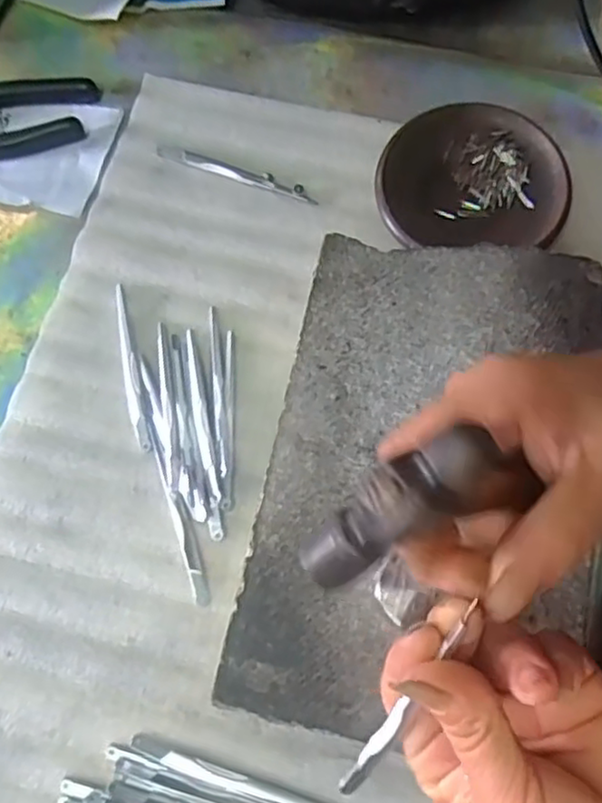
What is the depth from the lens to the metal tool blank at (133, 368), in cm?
37.6
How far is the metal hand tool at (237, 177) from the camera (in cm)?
41.7
